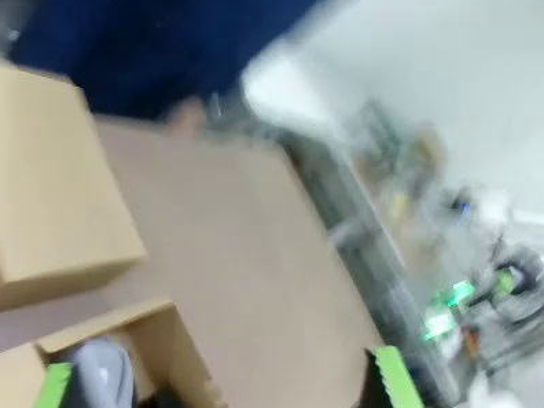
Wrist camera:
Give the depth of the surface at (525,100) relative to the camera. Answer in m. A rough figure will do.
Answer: 3.3
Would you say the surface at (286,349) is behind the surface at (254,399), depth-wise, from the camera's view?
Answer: yes
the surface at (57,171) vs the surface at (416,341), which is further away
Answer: surface at (416,341)
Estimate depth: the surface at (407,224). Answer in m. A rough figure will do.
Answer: 2.4
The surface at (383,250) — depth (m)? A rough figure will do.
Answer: 2.1
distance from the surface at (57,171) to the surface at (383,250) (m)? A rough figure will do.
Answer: 1.8
